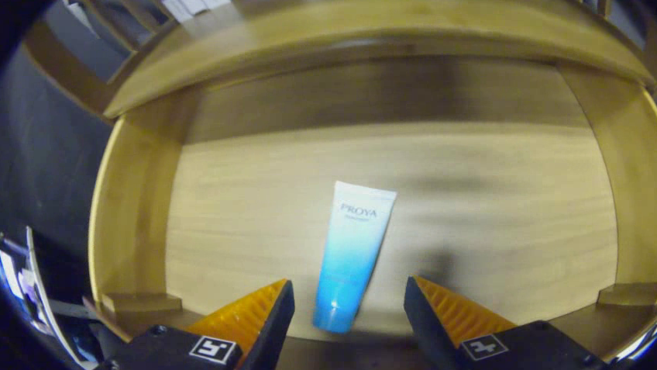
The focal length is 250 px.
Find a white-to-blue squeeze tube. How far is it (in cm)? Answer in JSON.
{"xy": [352, 259], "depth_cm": 19.5}
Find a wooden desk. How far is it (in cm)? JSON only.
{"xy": [406, 11], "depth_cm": 11.4}
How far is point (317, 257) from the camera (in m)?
0.205
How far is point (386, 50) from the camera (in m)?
0.238
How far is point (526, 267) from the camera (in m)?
0.166
